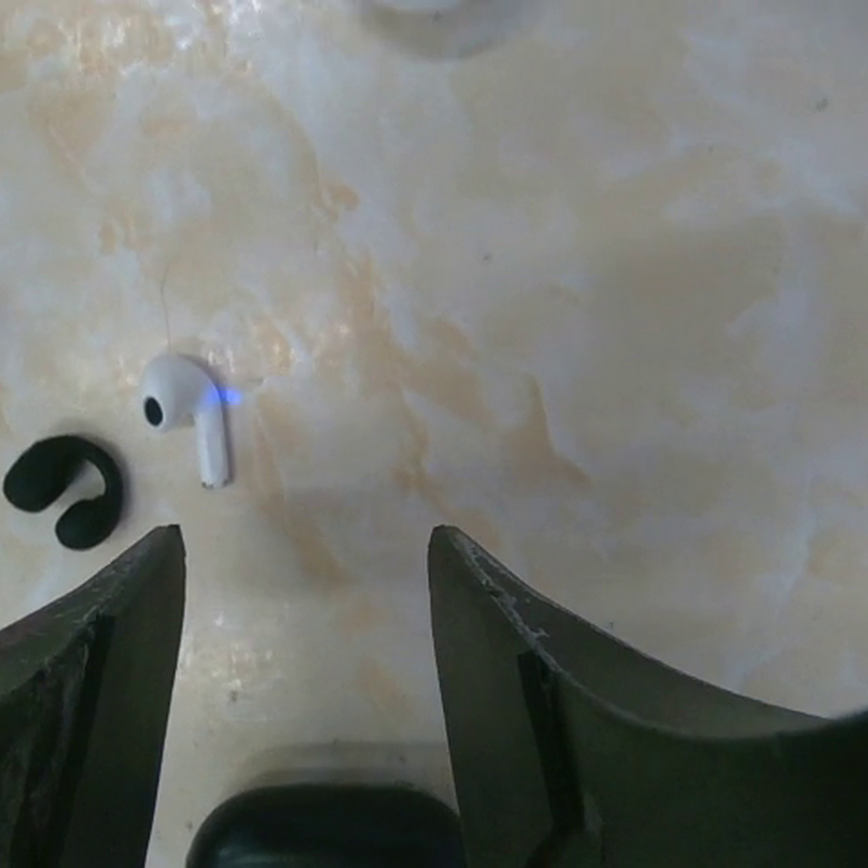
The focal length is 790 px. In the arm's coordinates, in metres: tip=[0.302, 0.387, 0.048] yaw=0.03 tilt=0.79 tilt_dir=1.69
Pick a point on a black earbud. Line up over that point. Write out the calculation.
Black earbud: at (42, 474)
Where the gripper would land: (321, 518)
Offset right in the picture ≈ -0.063 m
Offset up in the picture ≈ 0.010 m
Picture right, in the arm's axes = (cos(yaw), sin(yaw)) = (cos(0.03), sin(0.03)) = (1.000, 0.030)
Picture up, in the arm's axes = (-sin(yaw), cos(yaw)) = (-0.030, 1.000)
Move = offset right · picture right + offset up · picture up = -0.063 · (1.000, 0.030) + 0.010 · (-0.030, 1.000) = (-0.063, 0.008) m
Goal = tip + move = (0.302, 0.387) + (-0.063, 0.008) = (0.239, 0.395) m
Distance to move = √((-0.063)² + 0.008²) = 0.064 m
Lined up already (within 0.02 m)? 0.064 ≥ 0.02, so no
